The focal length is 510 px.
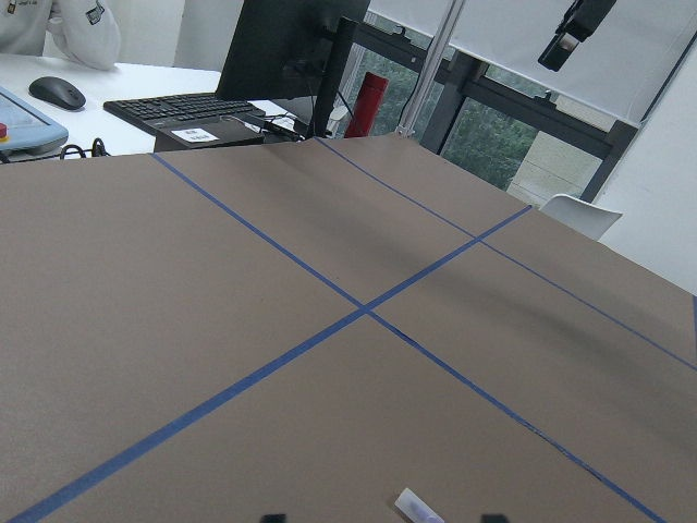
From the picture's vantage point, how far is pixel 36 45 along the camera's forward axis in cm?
118.5

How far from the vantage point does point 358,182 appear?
0.939 metres

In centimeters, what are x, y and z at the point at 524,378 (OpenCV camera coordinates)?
(20.2, 13.2, 58.2)

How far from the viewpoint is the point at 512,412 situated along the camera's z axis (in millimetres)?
523

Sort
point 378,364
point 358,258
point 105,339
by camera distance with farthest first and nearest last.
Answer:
point 358,258, point 378,364, point 105,339

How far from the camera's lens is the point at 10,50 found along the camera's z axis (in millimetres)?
1145

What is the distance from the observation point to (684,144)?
193.5 centimetres

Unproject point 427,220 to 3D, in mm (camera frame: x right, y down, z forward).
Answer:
(140, -76, 899)

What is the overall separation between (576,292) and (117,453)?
76.1cm

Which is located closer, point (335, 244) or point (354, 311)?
point (354, 311)

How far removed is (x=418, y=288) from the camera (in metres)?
0.677

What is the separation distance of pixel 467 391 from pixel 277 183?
1.465 feet

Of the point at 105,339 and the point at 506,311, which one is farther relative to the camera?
the point at 506,311

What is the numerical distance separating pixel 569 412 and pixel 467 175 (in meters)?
0.799

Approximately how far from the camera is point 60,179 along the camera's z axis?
0.584 metres

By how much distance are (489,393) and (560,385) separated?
12.1 cm

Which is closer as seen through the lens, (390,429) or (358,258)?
(390,429)

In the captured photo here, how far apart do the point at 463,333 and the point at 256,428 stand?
31.5cm

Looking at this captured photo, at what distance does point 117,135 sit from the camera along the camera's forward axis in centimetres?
97.8

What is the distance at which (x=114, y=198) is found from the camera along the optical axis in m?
0.590

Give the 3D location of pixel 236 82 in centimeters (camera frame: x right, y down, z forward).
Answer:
(-20.9, -34.0, 94.8)

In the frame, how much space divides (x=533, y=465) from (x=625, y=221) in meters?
1.944

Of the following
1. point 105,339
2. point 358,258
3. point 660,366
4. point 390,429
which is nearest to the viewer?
point 105,339
